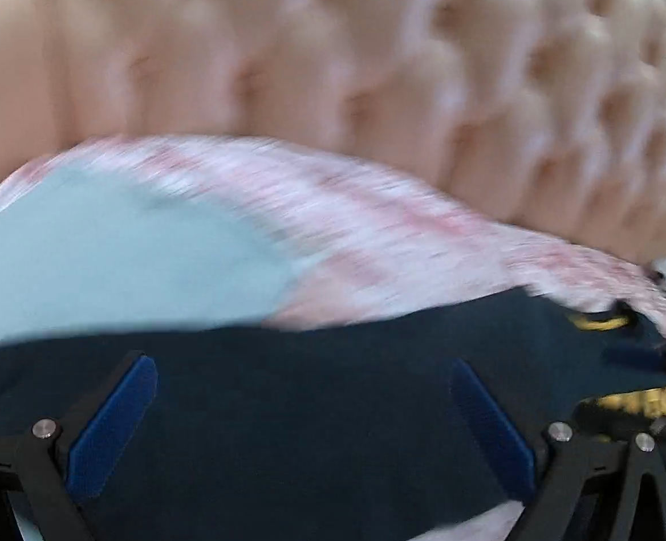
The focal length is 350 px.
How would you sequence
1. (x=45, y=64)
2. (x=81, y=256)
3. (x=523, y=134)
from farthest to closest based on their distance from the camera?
(x=523, y=134), (x=45, y=64), (x=81, y=256)

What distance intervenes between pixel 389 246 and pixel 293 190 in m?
0.093

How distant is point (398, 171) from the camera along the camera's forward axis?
0.410 meters

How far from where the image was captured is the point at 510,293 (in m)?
0.261

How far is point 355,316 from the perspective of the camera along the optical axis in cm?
20.9

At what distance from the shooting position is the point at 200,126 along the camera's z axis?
350mm

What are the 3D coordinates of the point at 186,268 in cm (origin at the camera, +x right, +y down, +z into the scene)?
(-8.4, -0.1, 18.9)

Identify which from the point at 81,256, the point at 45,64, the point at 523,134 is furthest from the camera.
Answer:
the point at 523,134

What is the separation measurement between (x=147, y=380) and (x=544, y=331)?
272mm

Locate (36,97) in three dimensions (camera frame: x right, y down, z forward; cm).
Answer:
(-33.5, -19.8, 25.6)

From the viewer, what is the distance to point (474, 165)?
40.7 centimetres

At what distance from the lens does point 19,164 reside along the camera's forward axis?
259 millimetres

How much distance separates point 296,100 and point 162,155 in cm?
15.3

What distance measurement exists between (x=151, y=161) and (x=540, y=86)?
17.57 inches

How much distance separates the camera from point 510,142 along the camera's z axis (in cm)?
38.3

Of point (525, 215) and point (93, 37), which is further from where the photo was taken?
point (525, 215)

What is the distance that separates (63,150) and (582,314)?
62.5 cm

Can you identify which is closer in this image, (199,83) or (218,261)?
(218,261)

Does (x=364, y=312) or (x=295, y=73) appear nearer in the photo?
(x=364, y=312)

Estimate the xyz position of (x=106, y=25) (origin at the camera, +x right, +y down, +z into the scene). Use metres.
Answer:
(-0.233, -0.259, 0.245)

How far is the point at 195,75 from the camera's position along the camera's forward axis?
1.015 feet

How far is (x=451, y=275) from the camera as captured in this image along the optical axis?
0.266m

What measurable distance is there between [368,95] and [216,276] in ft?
0.882
